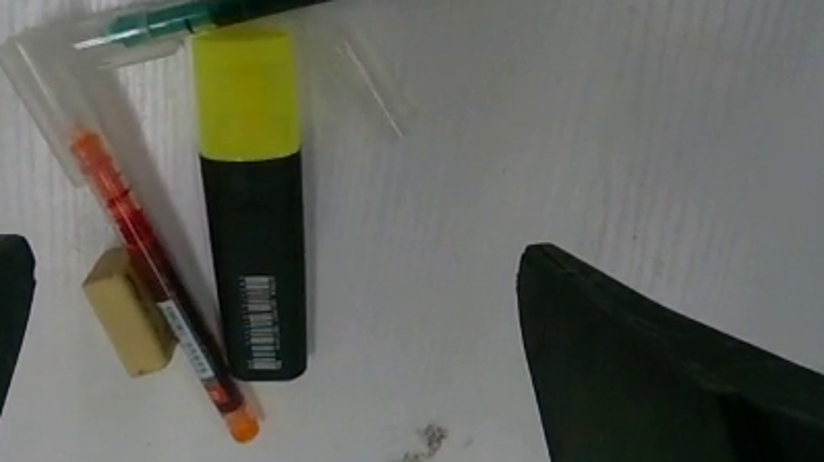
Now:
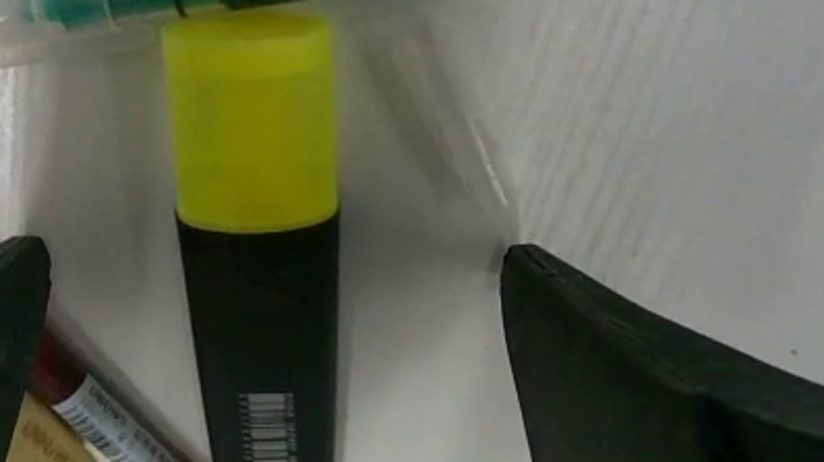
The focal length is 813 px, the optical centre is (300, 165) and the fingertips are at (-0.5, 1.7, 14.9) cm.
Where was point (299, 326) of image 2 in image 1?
[275, 224]
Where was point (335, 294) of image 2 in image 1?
[301, 201]
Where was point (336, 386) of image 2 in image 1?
[305, 265]
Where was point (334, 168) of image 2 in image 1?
[296, 119]
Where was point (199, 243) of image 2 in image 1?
[214, 171]
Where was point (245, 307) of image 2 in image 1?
[241, 212]
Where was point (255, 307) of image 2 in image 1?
[247, 212]
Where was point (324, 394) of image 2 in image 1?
[296, 275]
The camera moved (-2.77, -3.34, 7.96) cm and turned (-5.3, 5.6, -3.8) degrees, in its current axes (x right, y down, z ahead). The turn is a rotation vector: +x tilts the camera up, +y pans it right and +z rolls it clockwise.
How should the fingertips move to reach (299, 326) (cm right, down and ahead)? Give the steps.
In image 1: (275, 224)
Lens distortion: small
With the camera's turn undone = (275, 224) rotated by (5.3, -5.6, 3.8) degrees = (194, 144)
Shift in y = 144 - 326 = -182 px
Pixels from centre = 144 - 165 = -21 px
Depth = (focal length · move down - pixels from centre · move ahead) / shift = (813 · (-3.34) - (-21) · 7.96) / (-182) = (-2715.42 - (-167.16)) / (-182) = -2548.26 / (-182) = 14.0 cm
Right of the camera = (x - centre x) · depth / focal length = (299 - 300) · 14.0 / 813 = 0.0 cm
Down from the camera = (y - centre y) · depth / focal length = (326 - 165) · 14.0 / 813 = 2.8 cm
From the fingertips = (right, down, depth) - fingertips = (0.0, 2.8, 14.0) - (-0.5, 1.7, 14.9) = (0.5, 1.1, -0.9) cm
Between the fingers? yes
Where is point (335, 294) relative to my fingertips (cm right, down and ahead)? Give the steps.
In image 1: (301, 201)
Lens distortion: small
With the camera's turn undone = (301, 201) rotated by (5.3, -5.6, 3.8) degrees = (221, 123)
Shift in y = 123 - 294 = -171 px
Pixels from centre = 123 - 165 = -42 px
Depth = (focal length · move down - pixels from centre · move ahead) / shift = (813 · (-3.34) - (-42) · 7.96) / (-171) = (-2715.42 - (-334.32)) / (-171) = -2381.1 / (-171) = 13.9 cm
Right of the camera = (x - centre x) · depth / focal length = (335 - 300) · 13.9 / 813 = 0.6 cm
Down from the camera = (y - centre y) · depth / focal length = (294 - 165) · 13.9 / 813 = 2.2 cm
From the fingertips = (right, down, depth) - fingertips = (0.6, 2.2, 13.9) - (-0.5, 1.7, 14.9) = (1.1, 0.5, -1.0) cm
Between the fingers? yes
